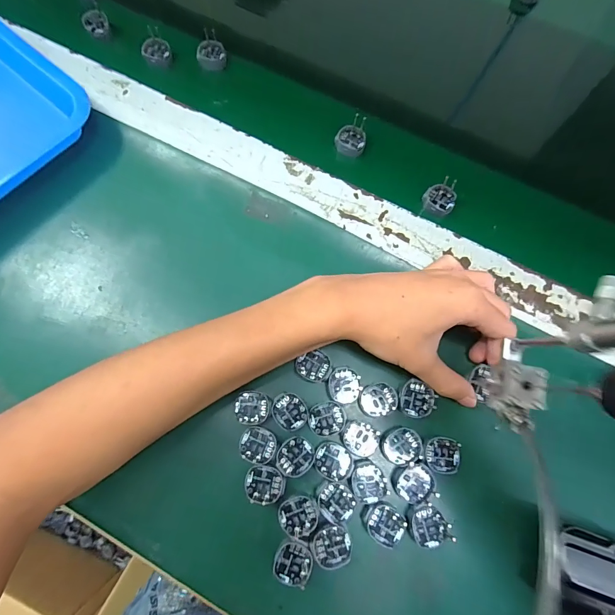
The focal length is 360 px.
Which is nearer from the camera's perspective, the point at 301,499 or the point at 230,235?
the point at 301,499

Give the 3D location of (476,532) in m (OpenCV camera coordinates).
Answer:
(0.126, 0.167, 0.264)

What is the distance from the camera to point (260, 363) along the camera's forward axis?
0.238m

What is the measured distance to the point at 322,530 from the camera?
0.809ft

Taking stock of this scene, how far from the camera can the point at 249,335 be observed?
0.768 feet

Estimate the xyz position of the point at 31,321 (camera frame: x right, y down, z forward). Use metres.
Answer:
(-0.227, 0.012, 0.291)

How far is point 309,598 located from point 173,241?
0.970 feet

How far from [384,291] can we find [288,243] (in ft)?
0.344

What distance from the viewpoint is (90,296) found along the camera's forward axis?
29.8cm

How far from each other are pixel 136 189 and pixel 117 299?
0.347ft

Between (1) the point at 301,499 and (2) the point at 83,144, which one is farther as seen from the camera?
(2) the point at 83,144

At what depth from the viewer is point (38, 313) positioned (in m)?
0.292

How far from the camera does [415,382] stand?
27.8 cm

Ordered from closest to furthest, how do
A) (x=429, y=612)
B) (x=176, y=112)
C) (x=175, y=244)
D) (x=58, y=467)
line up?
(x=58, y=467)
(x=429, y=612)
(x=175, y=244)
(x=176, y=112)

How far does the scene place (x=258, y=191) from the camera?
32.6 centimetres

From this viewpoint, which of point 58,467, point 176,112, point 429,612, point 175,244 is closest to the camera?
point 58,467

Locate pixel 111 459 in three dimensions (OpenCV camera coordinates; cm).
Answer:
(-12.5, 9.7, 22.5)

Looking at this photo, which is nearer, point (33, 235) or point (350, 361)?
point (350, 361)

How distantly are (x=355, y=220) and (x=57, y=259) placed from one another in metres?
0.264

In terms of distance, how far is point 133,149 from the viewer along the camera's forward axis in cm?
34.2

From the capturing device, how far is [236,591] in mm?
241

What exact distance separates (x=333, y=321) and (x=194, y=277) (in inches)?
5.39

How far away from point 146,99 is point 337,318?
0.307m
